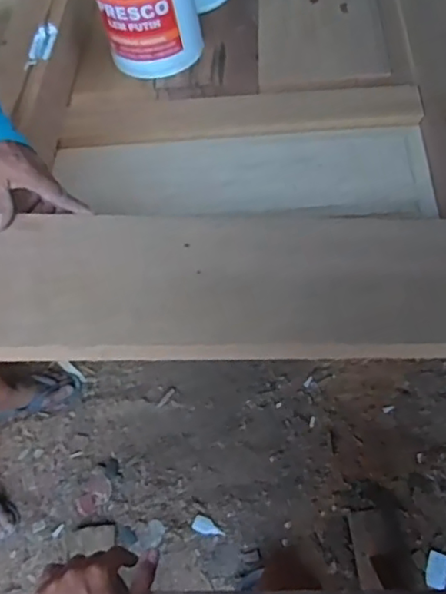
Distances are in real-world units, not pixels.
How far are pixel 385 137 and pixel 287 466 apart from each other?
2.957ft

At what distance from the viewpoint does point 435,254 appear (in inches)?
28.18

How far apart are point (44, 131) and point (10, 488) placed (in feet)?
3.267

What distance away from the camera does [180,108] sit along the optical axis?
42.47 inches

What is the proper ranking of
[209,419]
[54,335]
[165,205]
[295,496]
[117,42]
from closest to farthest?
[54,335] → [165,205] → [117,42] → [295,496] → [209,419]

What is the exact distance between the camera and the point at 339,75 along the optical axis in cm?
105.1

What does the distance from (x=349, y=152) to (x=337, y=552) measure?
36.94 inches

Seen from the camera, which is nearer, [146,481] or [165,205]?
[165,205]

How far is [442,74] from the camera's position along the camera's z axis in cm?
100.1

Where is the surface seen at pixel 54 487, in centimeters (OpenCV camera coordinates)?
(-42.1, 48.4, 156.9)

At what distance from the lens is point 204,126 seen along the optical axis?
105.1 cm

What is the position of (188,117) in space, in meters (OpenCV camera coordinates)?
(-0.057, -0.322, 1.068)

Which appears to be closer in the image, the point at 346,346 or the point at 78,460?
the point at 346,346

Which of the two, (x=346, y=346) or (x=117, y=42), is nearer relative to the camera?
(x=346, y=346)

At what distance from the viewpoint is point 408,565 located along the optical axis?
1346 mm

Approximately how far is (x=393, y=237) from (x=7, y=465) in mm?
1281

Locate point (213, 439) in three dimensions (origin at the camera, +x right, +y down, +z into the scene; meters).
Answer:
(-0.020, 0.376, 1.601)

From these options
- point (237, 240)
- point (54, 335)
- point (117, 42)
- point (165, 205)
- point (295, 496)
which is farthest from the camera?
point (295, 496)

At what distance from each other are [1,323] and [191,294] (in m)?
0.213

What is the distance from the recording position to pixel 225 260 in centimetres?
73.5

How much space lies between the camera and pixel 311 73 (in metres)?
1.062

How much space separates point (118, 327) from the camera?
67.2 cm

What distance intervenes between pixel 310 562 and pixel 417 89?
41.53 inches
